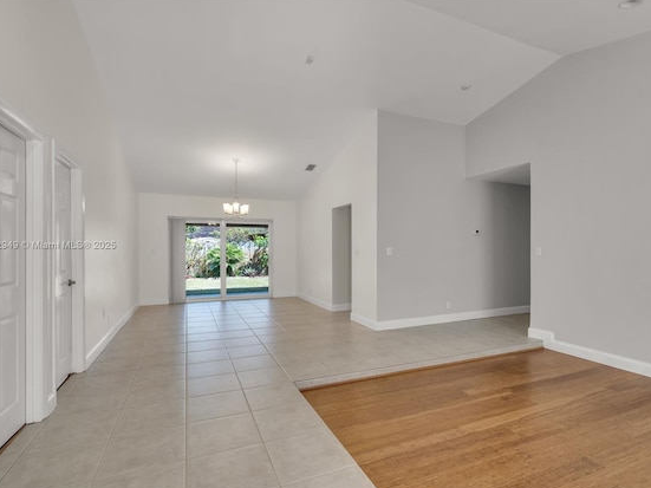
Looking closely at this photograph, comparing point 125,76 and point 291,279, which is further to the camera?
point 291,279

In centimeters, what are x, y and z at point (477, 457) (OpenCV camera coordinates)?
(95, 133, 210)

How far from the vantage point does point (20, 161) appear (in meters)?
2.44

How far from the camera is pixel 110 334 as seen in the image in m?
4.61

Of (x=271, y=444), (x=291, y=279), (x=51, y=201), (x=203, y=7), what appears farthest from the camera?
(x=291, y=279)

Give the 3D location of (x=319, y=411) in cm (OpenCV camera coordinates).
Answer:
(-4, 136, 281)

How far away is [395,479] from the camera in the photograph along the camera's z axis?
1932 mm

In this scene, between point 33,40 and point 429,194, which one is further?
point 429,194

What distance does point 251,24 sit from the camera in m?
3.41

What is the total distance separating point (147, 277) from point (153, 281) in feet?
0.50

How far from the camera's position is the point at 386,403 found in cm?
291

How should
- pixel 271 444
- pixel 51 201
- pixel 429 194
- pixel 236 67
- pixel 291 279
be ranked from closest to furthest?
pixel 271 444, pixel 51 201, pixel 236 67, pixel 429 194, pixel 291 279

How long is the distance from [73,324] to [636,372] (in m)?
5.63

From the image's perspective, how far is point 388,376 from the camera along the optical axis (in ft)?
11.6

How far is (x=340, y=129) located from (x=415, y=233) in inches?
78.7

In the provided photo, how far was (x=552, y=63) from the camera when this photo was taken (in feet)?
13.9

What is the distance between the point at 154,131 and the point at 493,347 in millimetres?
5515

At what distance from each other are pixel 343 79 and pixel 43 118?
3.02 meters

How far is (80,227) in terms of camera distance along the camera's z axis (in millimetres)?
3456

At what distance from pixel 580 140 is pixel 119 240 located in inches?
252

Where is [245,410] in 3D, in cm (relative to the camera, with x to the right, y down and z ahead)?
(-60, 126, 264)

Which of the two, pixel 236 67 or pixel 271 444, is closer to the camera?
pixel 271 444

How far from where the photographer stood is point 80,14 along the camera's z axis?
10.8 feet
